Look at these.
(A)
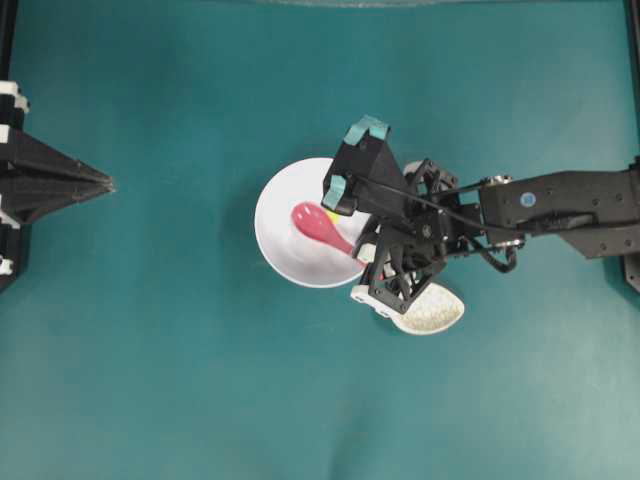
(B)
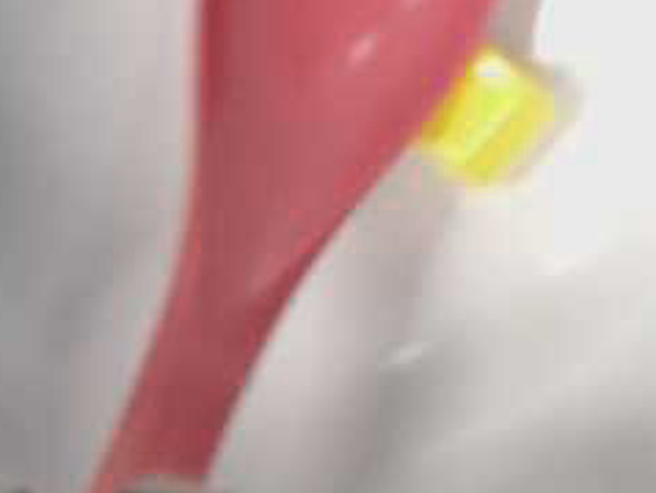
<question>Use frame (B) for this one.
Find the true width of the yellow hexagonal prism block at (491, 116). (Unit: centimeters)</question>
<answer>1.4 cm</answer>
